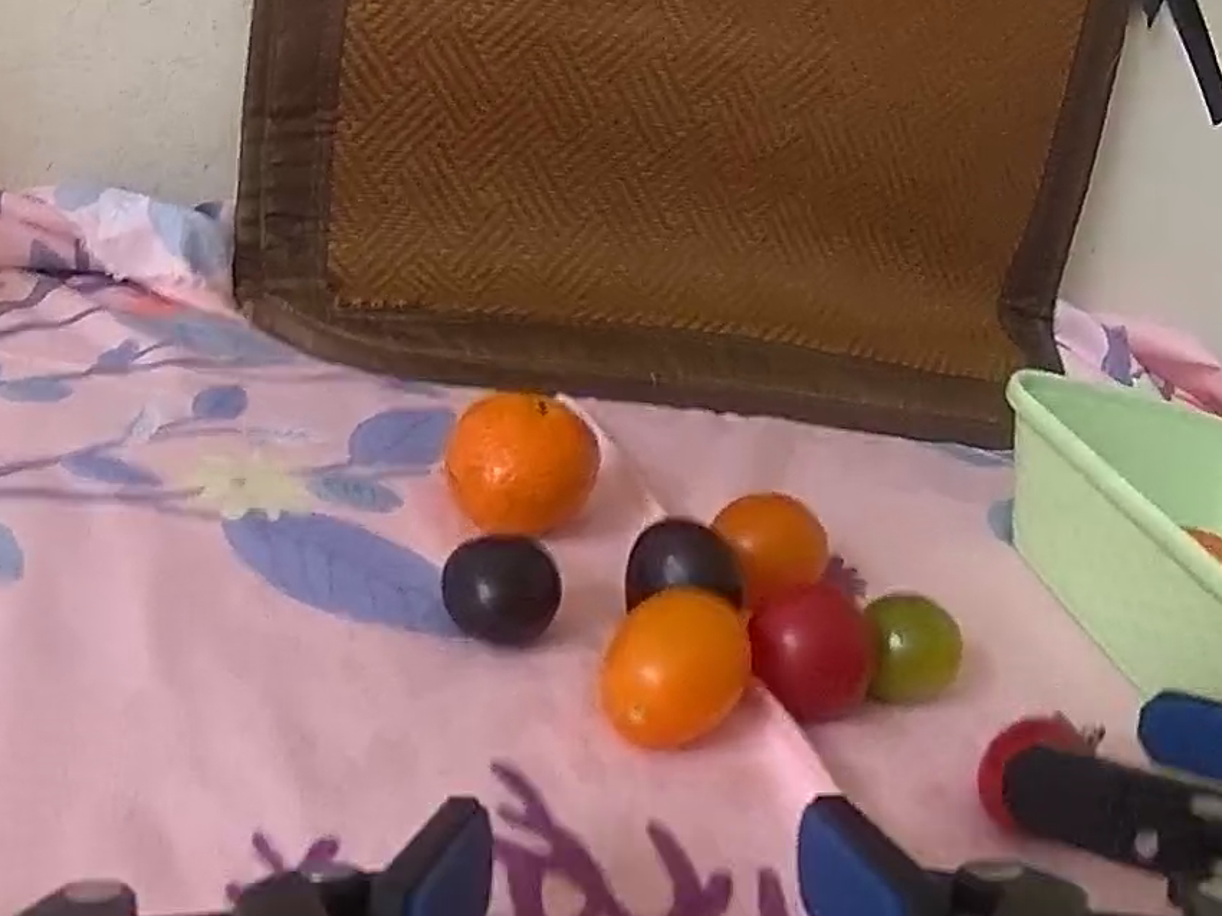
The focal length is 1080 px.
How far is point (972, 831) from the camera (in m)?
0.223
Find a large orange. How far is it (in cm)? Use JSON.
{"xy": [518, 462], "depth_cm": 25.7}
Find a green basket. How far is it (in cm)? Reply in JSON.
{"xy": [1101, 488], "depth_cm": 29.4}
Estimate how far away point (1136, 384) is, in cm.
52.1
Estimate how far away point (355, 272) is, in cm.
39.2
